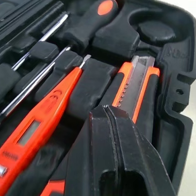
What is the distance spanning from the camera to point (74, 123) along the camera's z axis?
0.408 feet

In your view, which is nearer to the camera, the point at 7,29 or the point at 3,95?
the point at 3,95

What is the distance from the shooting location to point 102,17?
192 mm

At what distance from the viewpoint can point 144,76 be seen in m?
0.15

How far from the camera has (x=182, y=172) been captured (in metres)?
0.10

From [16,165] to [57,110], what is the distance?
0.04 m

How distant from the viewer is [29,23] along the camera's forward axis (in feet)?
0.56

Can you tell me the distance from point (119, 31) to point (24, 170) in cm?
13.7

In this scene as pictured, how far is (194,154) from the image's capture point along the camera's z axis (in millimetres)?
131

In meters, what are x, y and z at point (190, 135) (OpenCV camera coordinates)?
(0.051, 0.021, 0.115)

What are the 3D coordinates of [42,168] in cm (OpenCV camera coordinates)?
(-2.8, 3.5, 9.9)

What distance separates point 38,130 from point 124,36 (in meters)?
0.11

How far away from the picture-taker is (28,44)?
0.516ft

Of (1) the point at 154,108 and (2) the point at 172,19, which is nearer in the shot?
(1) the point at 154,108

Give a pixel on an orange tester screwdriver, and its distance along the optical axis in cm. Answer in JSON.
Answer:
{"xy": [19, 147], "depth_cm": 10.3}

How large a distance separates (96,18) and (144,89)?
90 mm

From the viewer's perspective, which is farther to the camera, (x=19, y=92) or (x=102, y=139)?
(x=19, y=92)

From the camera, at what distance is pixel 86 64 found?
0.15m
